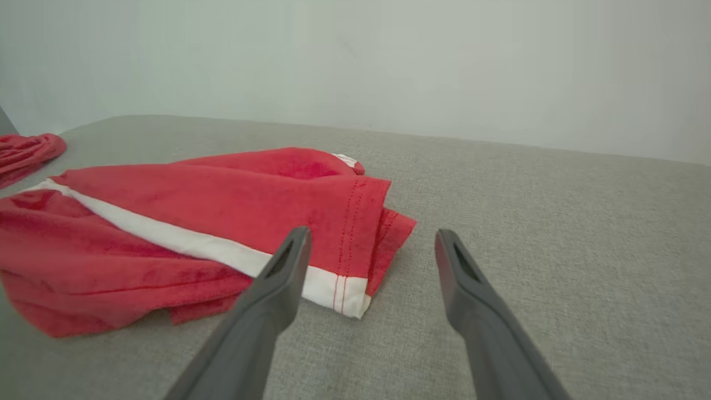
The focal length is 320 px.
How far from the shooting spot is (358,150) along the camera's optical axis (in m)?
0.360

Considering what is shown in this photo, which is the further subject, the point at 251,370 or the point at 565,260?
the point at 565,260

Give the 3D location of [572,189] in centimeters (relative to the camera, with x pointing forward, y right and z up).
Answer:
(27.8, 20.1, 1.0)

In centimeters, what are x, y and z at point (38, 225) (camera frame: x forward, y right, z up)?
(20.7, -20.4, -1.7)

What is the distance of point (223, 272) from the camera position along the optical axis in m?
0.185

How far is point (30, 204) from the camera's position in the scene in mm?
228

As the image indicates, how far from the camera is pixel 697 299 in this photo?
0.177 m

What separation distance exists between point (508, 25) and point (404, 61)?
172mm

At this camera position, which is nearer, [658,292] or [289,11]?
[658,292]

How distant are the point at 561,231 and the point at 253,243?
0.723 ft

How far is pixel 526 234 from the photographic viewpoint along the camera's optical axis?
23.0 cm

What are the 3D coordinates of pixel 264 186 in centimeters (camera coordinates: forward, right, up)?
(19.4, -5.5, 0.8)

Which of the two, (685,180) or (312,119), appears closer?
(685,180)

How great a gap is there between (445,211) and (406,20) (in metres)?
0.390

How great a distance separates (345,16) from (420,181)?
386 millimetres

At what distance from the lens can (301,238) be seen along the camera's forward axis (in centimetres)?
10.2

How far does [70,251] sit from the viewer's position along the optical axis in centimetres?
19.6

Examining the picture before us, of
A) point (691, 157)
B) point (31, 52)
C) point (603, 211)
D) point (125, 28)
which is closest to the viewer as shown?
point (603, 211)

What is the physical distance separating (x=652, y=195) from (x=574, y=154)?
8.9 centimetres

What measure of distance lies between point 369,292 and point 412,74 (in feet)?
1.531

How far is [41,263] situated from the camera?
0.185m

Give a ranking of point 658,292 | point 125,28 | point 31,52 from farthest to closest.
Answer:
1. point 31,52
2. point 125,28
3. point 658,292

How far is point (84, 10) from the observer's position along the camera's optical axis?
0.706 meters
